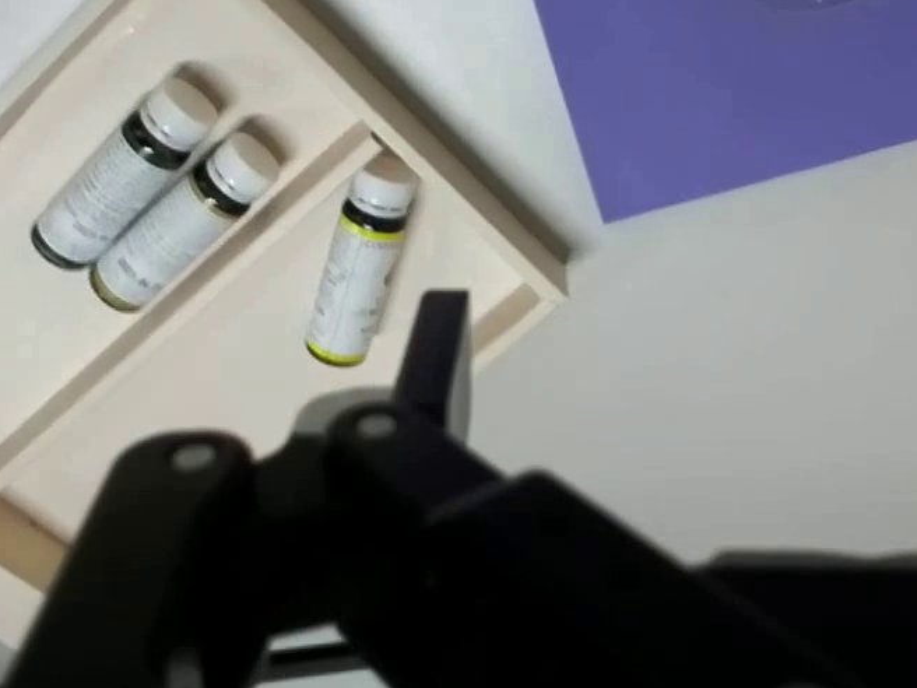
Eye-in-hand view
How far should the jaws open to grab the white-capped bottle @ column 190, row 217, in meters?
0.02m.
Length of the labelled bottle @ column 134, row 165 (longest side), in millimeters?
83mm.
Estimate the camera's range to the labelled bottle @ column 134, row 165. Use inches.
14in.
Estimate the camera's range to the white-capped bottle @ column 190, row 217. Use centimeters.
36cm.
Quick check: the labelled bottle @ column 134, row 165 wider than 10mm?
Yes.
